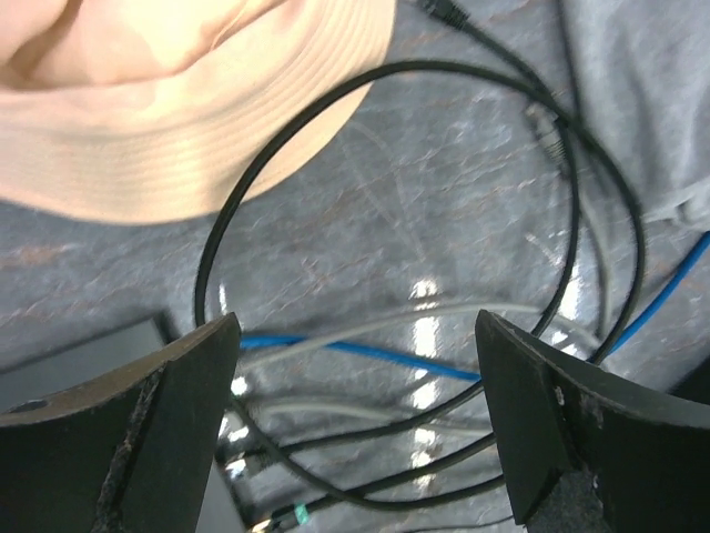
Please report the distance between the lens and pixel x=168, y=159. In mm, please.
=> 223 millimeters
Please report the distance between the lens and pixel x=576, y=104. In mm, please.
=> 286 millimeters
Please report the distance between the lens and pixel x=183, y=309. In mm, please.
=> 257 millimeters
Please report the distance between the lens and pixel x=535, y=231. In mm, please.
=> 298 millimeters
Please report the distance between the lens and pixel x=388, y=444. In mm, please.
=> 290 millimeters
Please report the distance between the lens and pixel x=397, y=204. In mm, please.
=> 277 millimeters
